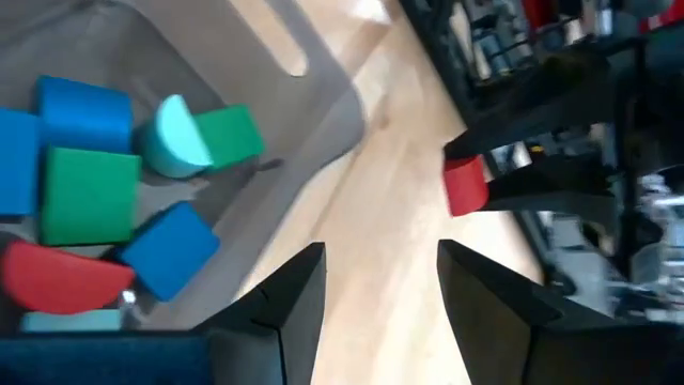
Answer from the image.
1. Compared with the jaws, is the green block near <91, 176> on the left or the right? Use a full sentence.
In this image, the green block near <91, 176> sits on the gripper's left.
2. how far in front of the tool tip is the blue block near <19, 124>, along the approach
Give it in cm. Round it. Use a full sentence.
The approach-axis offset between the TCP and the blue block near <19, 124> is 3 cm.
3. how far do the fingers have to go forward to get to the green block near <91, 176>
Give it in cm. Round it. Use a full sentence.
The along-axis distance from the fingertips to the green block near <91, 176> works out to 3 cm.
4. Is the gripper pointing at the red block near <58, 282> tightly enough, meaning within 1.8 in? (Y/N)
N
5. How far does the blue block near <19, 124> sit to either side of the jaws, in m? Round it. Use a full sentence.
Relative to the jaws, the side-to-side position of the blue block near <19, 124> is 0.13 m to the left.
